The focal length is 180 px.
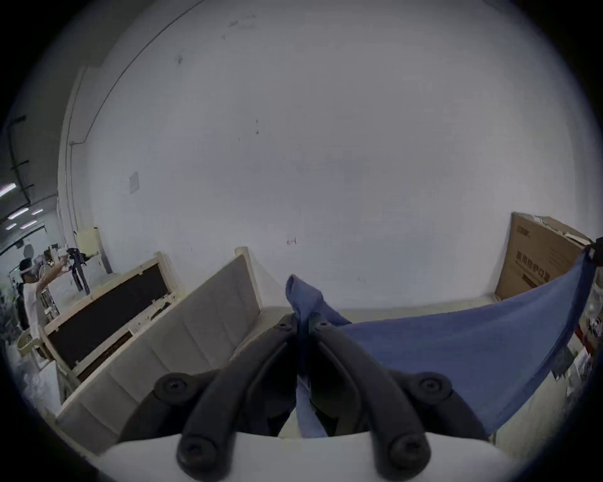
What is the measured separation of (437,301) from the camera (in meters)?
0.768

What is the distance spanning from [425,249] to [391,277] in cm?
21.5

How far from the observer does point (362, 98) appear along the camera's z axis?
56.4 cm

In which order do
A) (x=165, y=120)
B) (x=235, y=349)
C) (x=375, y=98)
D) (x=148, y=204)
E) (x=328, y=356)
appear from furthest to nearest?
(x=148, y=204) → (x=165, y=120) → (x=235, y=349) → (x=375, y=98) → (x=328, y=356)

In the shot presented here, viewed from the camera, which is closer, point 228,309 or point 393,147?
point 393,147

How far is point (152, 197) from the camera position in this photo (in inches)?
41.09

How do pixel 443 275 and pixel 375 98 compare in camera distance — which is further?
pixel 443 275

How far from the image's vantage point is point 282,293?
991 mm

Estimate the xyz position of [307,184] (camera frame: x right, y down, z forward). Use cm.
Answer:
(2.7, -25.4, 75.9)

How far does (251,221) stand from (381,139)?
0.723 meters

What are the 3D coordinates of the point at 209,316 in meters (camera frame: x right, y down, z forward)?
(-0.367, 0.298, 0.614)

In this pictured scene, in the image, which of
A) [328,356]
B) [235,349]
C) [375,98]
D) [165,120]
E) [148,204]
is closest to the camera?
[328,356]

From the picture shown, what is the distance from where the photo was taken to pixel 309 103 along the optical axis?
0.626 meters

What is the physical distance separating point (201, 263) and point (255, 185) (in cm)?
67.9

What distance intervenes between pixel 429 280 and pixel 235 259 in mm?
994

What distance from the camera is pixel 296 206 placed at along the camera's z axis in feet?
2.642

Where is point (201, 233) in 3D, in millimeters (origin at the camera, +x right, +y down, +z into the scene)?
(-630, -54, 1007)

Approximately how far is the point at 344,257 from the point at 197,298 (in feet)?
2.170

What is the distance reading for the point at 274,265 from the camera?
938 millimetres

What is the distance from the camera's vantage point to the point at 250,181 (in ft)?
2.686

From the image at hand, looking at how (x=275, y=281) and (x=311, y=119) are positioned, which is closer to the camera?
(x=311, y=119)

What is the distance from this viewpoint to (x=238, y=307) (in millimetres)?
799

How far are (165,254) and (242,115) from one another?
1208 millimetres
